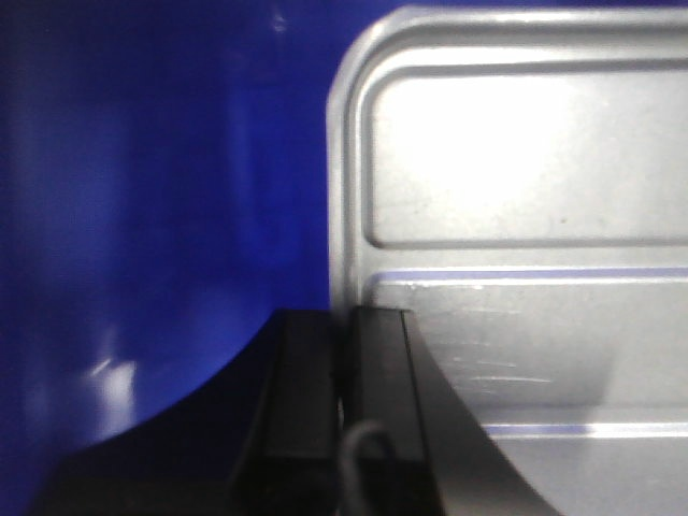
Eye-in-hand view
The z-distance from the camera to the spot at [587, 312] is 0.128 m.
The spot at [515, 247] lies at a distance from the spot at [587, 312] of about 0.025 m.
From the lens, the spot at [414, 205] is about 0.119 m away.
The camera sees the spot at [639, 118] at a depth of 0.117 m.
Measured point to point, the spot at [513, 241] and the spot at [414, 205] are 0.025 m apart.
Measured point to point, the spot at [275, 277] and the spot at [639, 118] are 0.167 m apart.
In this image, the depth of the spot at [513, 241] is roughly 0.124 m.
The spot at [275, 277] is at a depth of 0.248 m.
